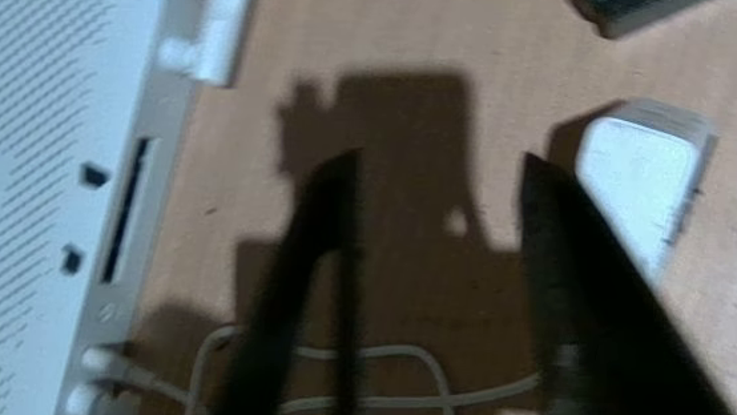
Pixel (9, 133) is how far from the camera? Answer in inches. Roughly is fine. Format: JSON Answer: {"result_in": 13}
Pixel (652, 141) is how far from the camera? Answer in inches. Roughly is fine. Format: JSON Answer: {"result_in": 10}
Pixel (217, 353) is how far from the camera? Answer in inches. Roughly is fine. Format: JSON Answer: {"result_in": 13}
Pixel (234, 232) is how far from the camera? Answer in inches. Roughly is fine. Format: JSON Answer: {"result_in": 13}
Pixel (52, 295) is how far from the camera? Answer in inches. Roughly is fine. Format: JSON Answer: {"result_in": 13}
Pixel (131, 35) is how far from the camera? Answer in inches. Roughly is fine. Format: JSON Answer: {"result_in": 13}
